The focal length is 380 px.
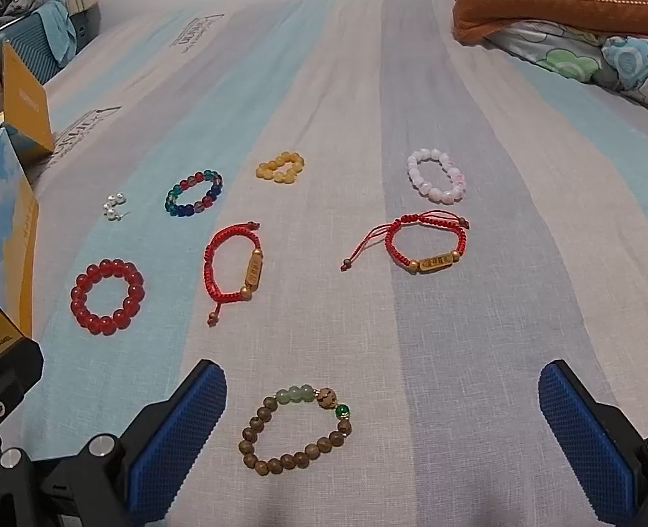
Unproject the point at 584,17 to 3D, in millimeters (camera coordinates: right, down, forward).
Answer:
(504, -510, 523)

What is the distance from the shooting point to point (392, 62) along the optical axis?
637 mm

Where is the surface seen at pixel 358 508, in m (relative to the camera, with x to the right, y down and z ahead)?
(0.013, 0.127, 0.170)

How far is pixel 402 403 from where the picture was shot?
0.209m

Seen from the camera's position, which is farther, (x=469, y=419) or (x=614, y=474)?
(x=469, y=419)

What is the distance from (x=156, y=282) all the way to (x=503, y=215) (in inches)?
11.83

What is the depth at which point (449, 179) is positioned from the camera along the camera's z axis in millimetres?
352

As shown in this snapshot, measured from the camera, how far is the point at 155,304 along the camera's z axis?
0.274 metres

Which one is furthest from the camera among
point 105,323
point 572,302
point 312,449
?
point 105,323

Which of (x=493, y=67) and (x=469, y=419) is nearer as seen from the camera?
(x=469, y=419)

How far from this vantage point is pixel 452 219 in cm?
31.0

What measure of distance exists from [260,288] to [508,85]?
57.0 cm

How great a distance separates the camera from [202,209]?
13.53 inches

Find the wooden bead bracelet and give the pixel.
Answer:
[299,430]

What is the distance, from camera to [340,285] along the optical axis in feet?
0.895

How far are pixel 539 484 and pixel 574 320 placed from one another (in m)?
0.125

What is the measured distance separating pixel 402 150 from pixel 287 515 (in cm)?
35.4

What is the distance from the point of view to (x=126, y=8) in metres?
1.032
